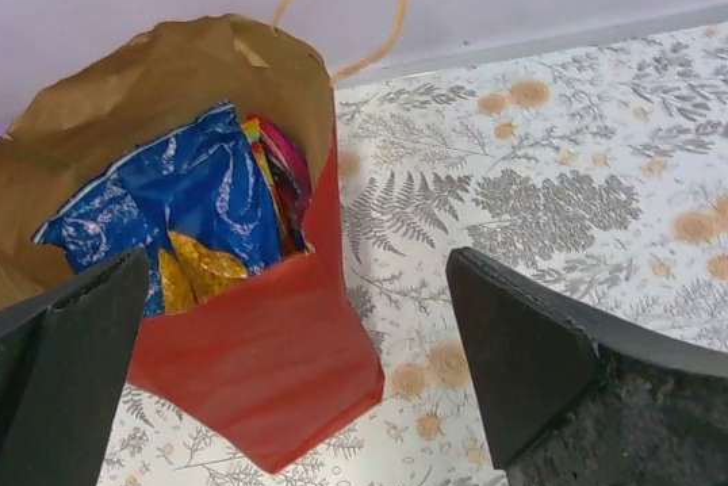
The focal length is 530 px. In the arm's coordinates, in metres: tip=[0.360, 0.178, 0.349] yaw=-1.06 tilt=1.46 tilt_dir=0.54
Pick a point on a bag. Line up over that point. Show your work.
Bag: at (275, 364)
Spot straight below the gripper: (418, 442)
Gap right in the image ≈ -0.068 m
Gap up in the image ≈ 0.024 m
Image right, in the arm's axes = (cos(yaw), sin(yaw)) = (cos(-1.06), sin(-1.06)) = (0.489, -0.872)
Image up, in the arm's axes = (-sin(yaw), cos(yaw)) = (0.872, 0.489)
Move = gap right * image right + gap up * image up = -0.068 * (0.489, -0.872) + 0.024 * (0.872, 0.489) = (-0.012, 0.071) m
Goal = tip + move = (0.360, 0.178) + (-0.012, 0.071) = (0.348, 0.249) m
Distance to move = sqrt((-0.012)^2 + 0.071^2) = 0.072 m
Lined up already (within 0.02 m)? 0.072 >= 0.02, so no
